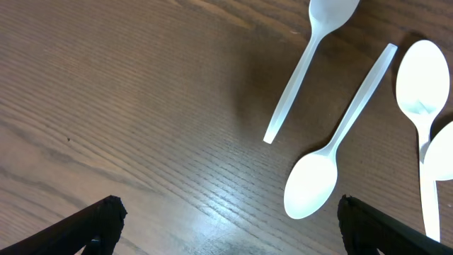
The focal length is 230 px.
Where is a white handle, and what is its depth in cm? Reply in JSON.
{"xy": [370, 83], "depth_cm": 19.5}
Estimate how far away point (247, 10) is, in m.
0.21
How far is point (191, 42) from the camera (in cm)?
22.3
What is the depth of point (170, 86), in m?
0.23
